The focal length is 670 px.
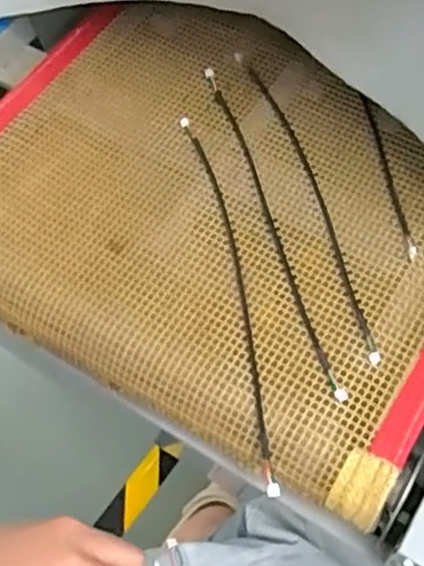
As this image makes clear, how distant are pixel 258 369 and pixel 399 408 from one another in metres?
0.088

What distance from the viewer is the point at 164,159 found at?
0.501 metres

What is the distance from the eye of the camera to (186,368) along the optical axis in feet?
1.374

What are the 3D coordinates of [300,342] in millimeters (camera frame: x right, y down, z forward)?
(56, 37, 413)

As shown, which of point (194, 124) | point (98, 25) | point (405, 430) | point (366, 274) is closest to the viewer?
point (405, 430)

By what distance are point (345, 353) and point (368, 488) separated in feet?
0.265

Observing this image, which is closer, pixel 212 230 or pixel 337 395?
pixel 337 395

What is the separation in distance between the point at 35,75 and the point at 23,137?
0.064 metres

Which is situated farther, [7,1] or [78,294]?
[7,1]

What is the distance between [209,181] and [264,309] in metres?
0.114

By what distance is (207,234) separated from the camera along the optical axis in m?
0.466

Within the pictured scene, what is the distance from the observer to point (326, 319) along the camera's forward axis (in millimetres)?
420

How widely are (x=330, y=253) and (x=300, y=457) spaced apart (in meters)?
0.140

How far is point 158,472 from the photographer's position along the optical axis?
1042 millimetres

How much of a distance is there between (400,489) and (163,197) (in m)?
0.256

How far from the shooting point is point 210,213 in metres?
0.475

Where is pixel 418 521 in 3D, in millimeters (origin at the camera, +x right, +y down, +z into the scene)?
(110, 126, 345)

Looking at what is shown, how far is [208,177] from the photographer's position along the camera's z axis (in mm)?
490

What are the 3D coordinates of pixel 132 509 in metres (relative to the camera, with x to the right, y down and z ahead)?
(-0.117, 0.339, 1.022)

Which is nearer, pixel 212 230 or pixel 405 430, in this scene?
pixel 405 430

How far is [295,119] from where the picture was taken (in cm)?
50.8

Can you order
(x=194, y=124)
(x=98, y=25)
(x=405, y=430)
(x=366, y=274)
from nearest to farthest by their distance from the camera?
(x=405, y=430) → (x=366, y=274) → (x=194, y=124) → (x=98, y=25)

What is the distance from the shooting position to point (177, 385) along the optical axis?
16.43 inches
